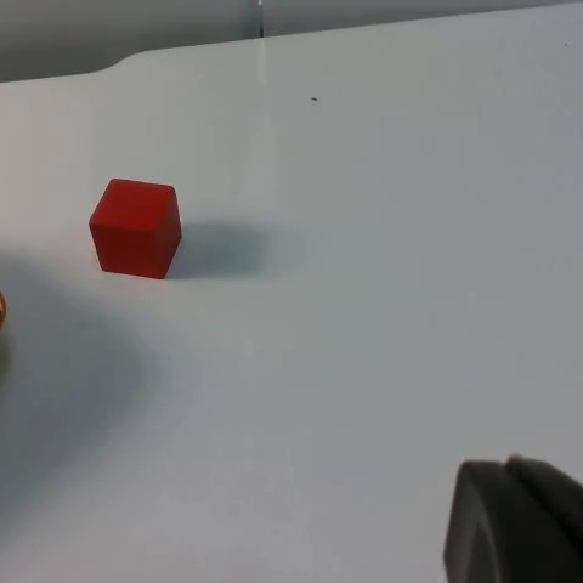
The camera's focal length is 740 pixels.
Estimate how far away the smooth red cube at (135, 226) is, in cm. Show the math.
True size ≈ 6.5 cm
Edge pixels: (129, 273), (141, 183)
Apparent size = √((141 − 129)² + (273 − 183)²) = 91 px
Distance from the camera = focal length × true size / apparent size = 740 × 6.5 / 91 = 52.9 cm
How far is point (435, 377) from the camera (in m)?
0.466
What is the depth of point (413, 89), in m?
0.670
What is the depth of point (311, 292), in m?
0.520
